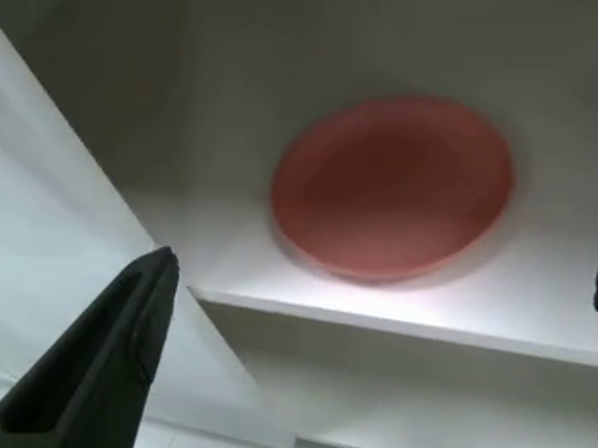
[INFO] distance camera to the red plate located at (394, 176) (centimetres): 36.9
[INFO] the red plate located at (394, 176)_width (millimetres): 155
